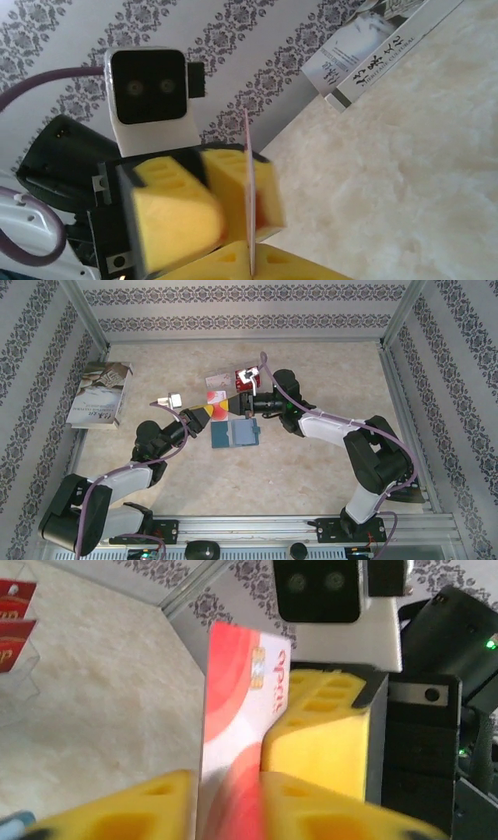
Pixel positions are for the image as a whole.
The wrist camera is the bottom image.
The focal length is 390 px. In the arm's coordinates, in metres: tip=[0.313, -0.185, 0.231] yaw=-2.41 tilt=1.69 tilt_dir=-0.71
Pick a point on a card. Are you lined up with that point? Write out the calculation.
Card: at (241, 704)
Spot straight below the gripper: (212, 802)
Offset right in the image ≈ -0.011 m, after correcting for the viewing angle (in raw pixels, the point is right of the landing spot)
Offset up in the image ≈ 0.011 m
Image right, in the arm's axes = (cos(yaw), sin(yaw)) = (cos(-2.41), sin(-2.41)) = (-0.744, -0.668)
Image up, in the arm's axes = (-sin(yaw), cos(yaw)) = (0.668, -0.744)
Move = offset right × image right + offset up × image up = -0.011 × (-0.744, -0.668) + 0.011 × (0.668, -0.744) = (0.016, -0.001) m
Target = tip + move = (0.313, -0.185) + (0.016, -0.001) = (0.329, -0.186) m
Distance to move = √(0.016² + (-0.001)²) = 0.016 m
Lined up (within 0.02 m)? 0.016 < 0.02, so yes
